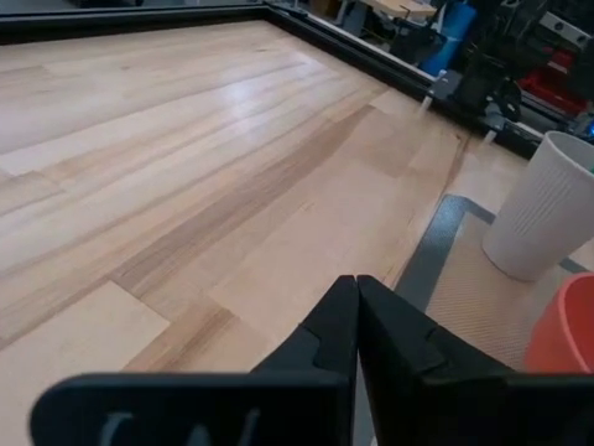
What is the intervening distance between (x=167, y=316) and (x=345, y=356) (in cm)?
17.0

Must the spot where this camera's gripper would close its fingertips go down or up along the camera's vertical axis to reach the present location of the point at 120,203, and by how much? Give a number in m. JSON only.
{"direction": "up", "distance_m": 0.033}

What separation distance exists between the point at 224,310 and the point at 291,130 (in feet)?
0.776

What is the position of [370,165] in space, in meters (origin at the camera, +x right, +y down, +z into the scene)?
(0.076, -0.059, 0.410)

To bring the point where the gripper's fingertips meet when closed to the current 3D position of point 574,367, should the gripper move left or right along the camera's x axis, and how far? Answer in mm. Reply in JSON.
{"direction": "right", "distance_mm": 107}

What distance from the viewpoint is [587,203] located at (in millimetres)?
267

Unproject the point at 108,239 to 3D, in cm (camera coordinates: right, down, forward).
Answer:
(-10.9, 1.0, 24.0)

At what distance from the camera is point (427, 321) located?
7.6cm

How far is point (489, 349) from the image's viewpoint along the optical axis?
0.264 meters

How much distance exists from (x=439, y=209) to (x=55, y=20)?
1.356ft

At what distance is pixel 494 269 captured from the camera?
0.337 metres

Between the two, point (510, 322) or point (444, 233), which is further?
point (444, 233)

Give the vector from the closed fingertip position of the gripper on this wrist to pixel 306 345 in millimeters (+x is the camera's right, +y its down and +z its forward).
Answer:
(-16, 0, -41)

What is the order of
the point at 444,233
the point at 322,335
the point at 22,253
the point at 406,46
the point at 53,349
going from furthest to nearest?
the point at 406,46 → the point at 444,233 → the point at 22,253 → the point at 53,349 → the point at 322,335

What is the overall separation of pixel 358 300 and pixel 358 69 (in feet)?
2.020

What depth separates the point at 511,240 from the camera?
0.321 m

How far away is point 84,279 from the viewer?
0.708 ft

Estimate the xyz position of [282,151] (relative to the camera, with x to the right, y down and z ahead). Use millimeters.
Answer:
(-12, -66, 375)

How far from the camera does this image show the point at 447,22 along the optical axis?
3.054 m

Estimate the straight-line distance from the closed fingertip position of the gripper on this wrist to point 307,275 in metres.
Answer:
0.158

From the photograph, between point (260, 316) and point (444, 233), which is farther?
point (444, 233)

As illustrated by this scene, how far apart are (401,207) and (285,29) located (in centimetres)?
45.5

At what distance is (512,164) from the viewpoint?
546mm

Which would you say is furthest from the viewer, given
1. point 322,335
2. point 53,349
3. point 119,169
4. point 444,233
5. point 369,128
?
point 369,128

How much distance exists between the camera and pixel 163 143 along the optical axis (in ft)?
1.074

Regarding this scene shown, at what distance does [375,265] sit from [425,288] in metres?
0.041
